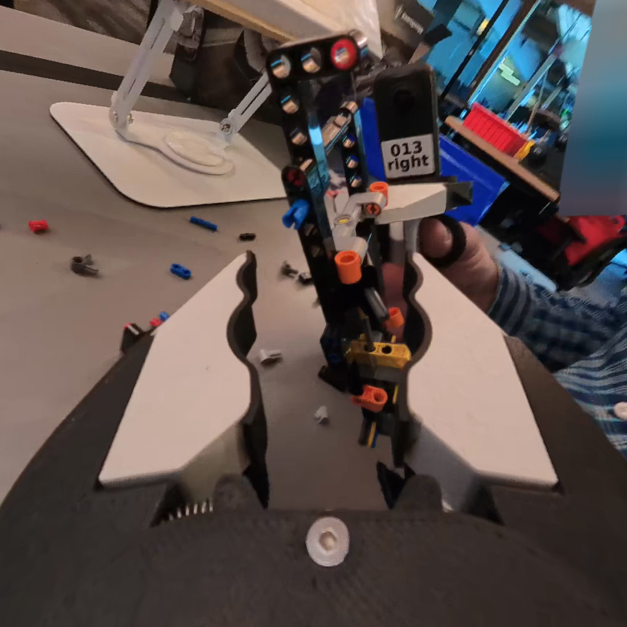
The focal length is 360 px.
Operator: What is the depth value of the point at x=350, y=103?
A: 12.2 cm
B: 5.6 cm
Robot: A: 12.2 cm
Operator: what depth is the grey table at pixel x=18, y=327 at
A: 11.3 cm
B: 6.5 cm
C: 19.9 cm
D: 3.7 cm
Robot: C: 19.9 cm
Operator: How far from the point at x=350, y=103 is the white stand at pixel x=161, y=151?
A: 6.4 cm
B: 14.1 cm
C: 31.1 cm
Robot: C: 31.1 cm
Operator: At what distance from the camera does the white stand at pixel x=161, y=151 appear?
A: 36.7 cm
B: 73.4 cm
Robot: A: 36.7 cm
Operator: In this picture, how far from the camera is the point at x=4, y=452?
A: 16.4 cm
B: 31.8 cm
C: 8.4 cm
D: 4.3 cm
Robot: A: 16.4 cm
